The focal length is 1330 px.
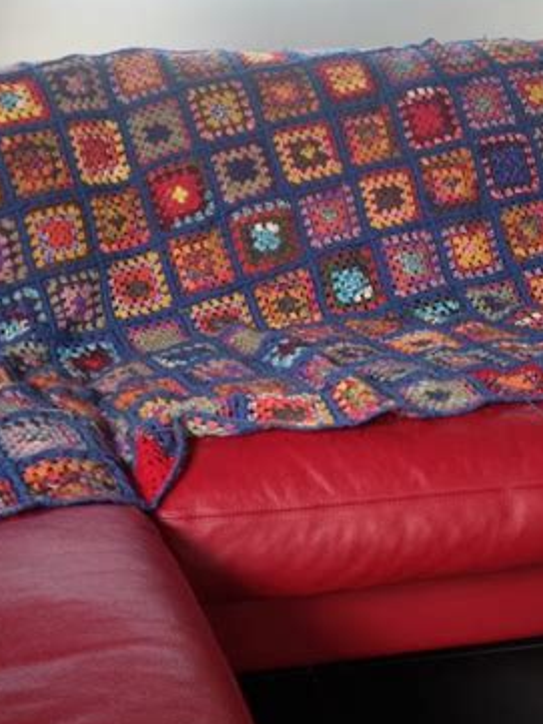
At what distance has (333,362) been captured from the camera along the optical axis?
6.62ft

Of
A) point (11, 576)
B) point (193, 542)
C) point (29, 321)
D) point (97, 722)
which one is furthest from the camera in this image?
point (29, 321)

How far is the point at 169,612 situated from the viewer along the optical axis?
137 centimetres

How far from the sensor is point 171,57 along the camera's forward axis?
2281 mm

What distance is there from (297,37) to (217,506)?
4.18 feet

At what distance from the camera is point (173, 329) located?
2.18 m

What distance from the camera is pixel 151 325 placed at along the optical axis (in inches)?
85.4

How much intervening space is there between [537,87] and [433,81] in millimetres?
208

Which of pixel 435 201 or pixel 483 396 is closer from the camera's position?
pixel 483 396

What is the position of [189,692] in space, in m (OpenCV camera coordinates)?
(-0.07, 0.30, 1.22)

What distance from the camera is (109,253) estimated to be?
2.15 metres

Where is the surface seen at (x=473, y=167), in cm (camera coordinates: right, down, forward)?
(36, -35, 237)

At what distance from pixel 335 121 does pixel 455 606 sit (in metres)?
0.87

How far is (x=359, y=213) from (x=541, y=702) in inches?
33.9

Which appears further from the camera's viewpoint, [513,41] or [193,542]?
[513,41]

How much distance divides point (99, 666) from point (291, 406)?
68cm

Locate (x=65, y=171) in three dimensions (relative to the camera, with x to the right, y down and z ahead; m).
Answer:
(-0.33, -0.31, 2.13)

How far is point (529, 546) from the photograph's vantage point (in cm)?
182

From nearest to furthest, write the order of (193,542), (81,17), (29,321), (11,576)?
1. (11,576)
2. (193,542)
3. (29,321)
4. (81,17)

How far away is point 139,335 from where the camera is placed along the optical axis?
2.15m

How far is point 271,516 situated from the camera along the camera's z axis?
1.71 metres

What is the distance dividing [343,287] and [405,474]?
58 centimetres
